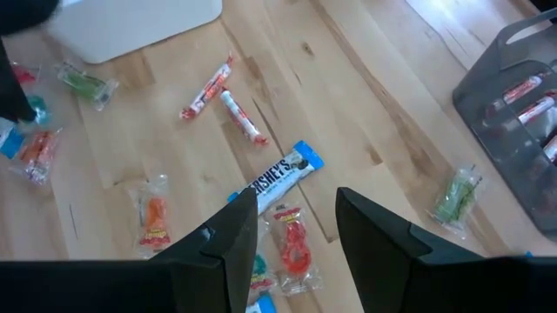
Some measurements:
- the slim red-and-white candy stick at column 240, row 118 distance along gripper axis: 7.4 in.
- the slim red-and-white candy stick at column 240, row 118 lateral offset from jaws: Left 1.9 in.
